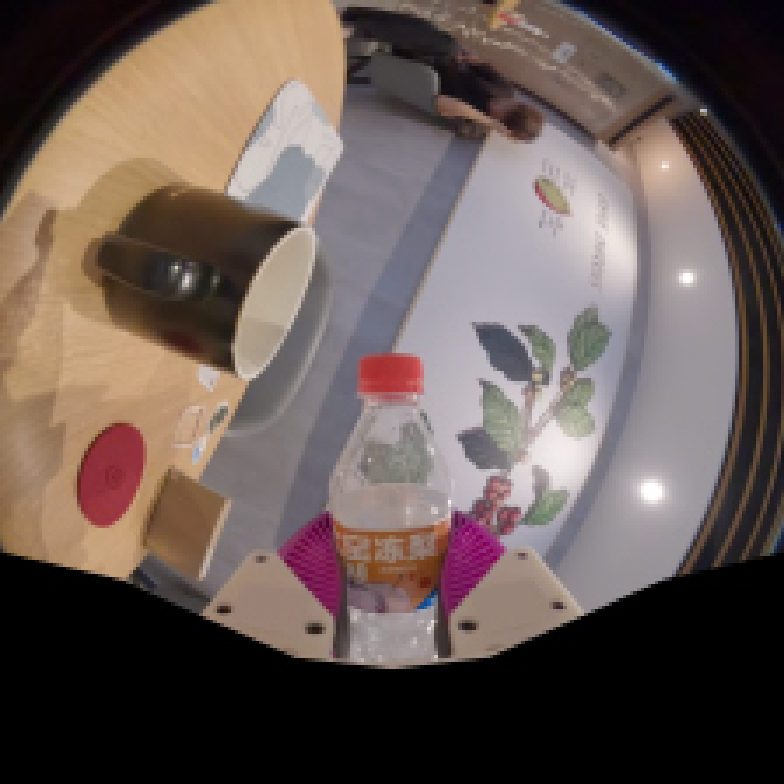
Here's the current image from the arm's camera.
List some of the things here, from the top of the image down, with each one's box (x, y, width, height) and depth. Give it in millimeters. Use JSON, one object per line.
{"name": "black mug", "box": [94, 186, 224, 196], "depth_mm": 96}
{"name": "grey chair", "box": [224, 252, 108, 186], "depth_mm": 920}
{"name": "wooden block", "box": [144, 469, 87, 112], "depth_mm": 231}

